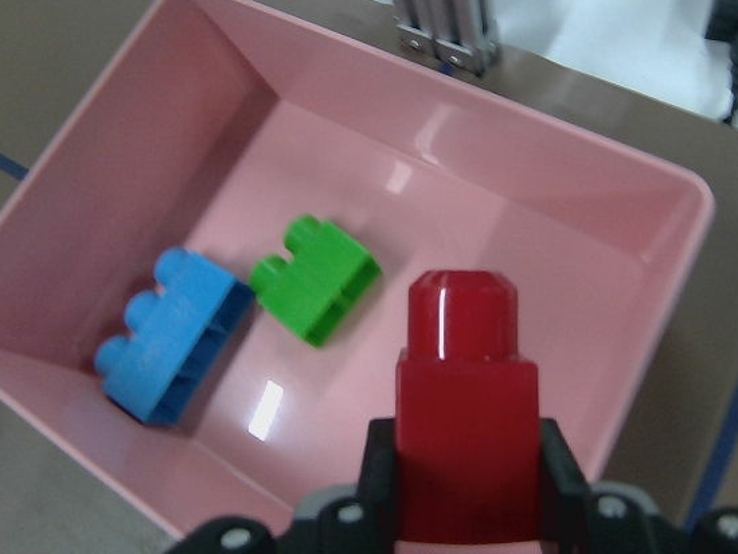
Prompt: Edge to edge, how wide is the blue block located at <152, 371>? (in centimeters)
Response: 6.3

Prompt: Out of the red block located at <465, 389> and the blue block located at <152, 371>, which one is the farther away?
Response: blue block

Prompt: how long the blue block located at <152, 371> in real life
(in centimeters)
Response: 9.7

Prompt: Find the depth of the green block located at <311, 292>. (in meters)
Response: 0.362

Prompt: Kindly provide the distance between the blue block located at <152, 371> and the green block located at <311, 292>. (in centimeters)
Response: 10.4

